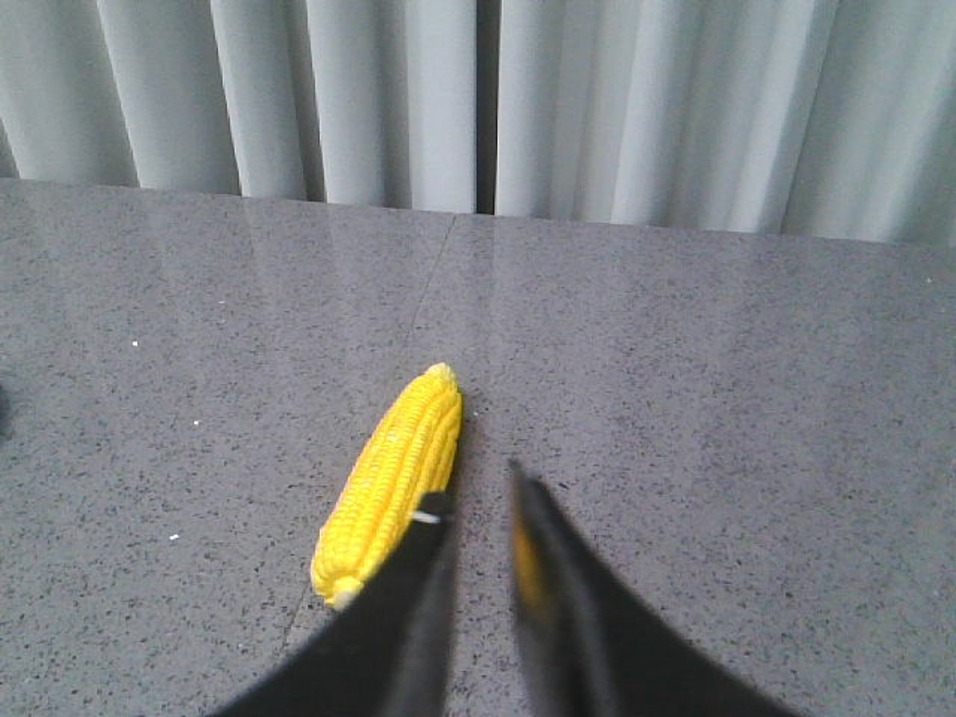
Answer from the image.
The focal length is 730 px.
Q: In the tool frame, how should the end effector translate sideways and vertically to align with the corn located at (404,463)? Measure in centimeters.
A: 4.0 centimeters left, 11.8 centimeters down
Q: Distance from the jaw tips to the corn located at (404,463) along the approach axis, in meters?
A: 0.228 meters
